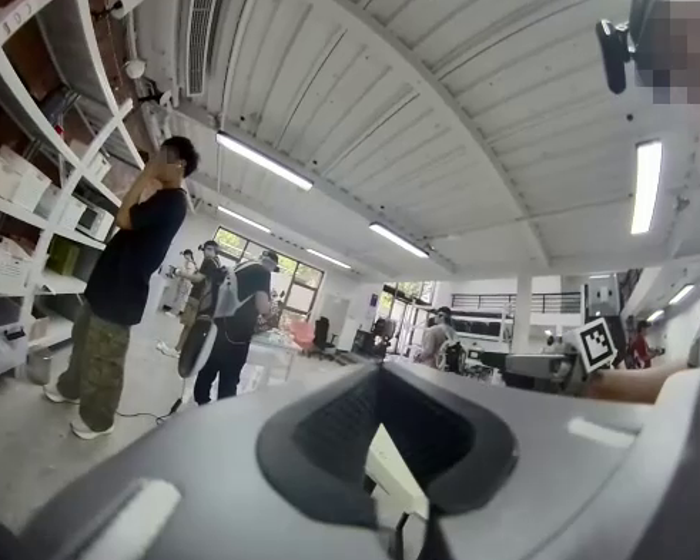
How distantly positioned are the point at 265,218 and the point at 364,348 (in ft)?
13.307

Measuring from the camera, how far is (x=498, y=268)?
3.467m

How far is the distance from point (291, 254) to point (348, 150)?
11.835 ft

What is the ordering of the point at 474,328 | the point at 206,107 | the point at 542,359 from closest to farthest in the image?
1. the point at 542,359
2. the point at 206,107
3. the point at 474,328

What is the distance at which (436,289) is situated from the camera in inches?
216.88

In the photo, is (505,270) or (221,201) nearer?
(505,270)

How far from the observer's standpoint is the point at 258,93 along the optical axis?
1.608 metres

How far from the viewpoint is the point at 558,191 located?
1531 mm

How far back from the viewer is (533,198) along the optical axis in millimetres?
1785

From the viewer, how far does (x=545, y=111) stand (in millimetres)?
921

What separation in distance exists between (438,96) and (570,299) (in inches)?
287.48

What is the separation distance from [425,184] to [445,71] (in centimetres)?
133.0

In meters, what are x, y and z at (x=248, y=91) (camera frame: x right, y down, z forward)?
(-1.068, -1.837, 1.602)

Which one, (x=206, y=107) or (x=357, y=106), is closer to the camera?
(x=357, y=106)

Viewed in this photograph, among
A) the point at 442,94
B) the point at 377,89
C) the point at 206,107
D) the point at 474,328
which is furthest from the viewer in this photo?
the point at 474,328

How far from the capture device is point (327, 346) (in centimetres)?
583.2

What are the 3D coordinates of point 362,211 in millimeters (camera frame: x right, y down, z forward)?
(181, -1011, 3061)

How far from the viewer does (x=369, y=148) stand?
6.586 feet

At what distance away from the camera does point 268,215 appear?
409.5 centimetres

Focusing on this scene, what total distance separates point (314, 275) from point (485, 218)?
4.251 m

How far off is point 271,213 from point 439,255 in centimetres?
347.3

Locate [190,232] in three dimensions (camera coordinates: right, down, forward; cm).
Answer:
(-381.7, -103.5, 448.3)

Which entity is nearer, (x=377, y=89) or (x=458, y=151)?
(x=377, y=89)
